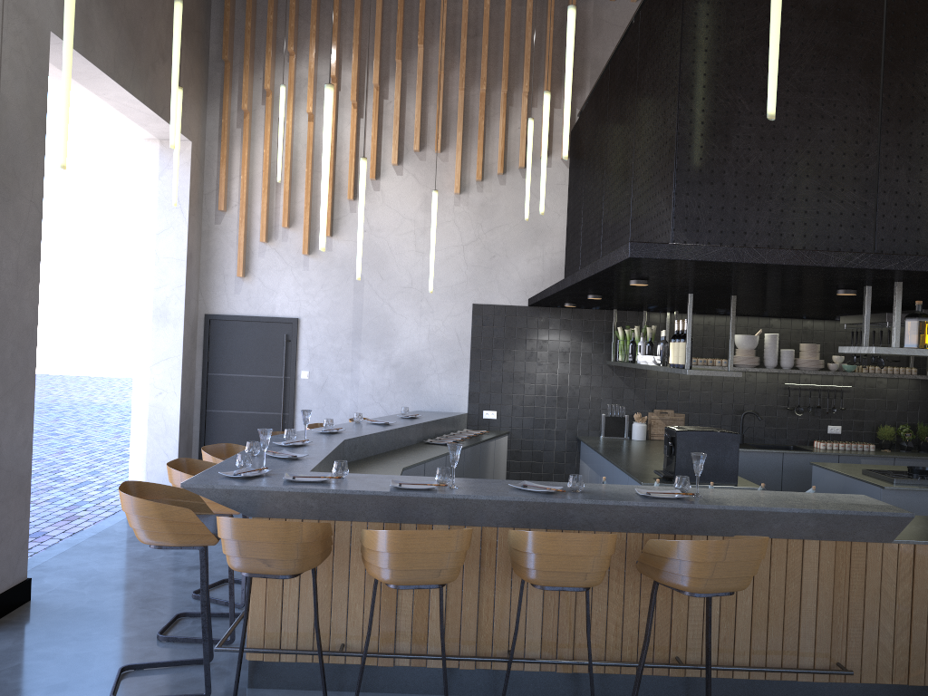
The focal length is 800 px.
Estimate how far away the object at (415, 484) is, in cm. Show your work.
Endpoints: (390, 484), (447, 486)
Real size: about 29.3 cm
Size in the image = sqrt((447 - 390)^2 + (486 - 484)^2) = 57 px
Depth = focal length * real size / size in the image = 800 * 29.3 / 57 = 411.2 cm
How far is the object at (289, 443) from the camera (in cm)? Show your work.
Endpoints: (272, 443), (311, 442)
Real size: about 27.0 cm
Size in the image = sqrt((311 - 272)^2 + (443 - 442)^2) = 39 px
Depth = focal length * real size / size in the image = 800 * 27.0 / 39 = 553.8 cm
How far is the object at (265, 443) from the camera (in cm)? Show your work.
Endpoints: (265, 428), (266, 466)
Real size: about 21.3 cm
Size in the image = sqrt((266 - 265)^2 + (466 - 428)^2) = 38 px
Depth = focal length * real size / size in the image = 800 * 21.3 / 38 = 448.4 cm
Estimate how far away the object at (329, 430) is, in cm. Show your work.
Endpoints: (309, 431), (344, 429)
Real size: about 27.8 cm
Size in the image = sqrt((344 - 309)^2 + (431 - 429)^2) = 35 px
Depth = focal length * real size / size in the image = 800 * 27.8 / 35 = 635.4 cm
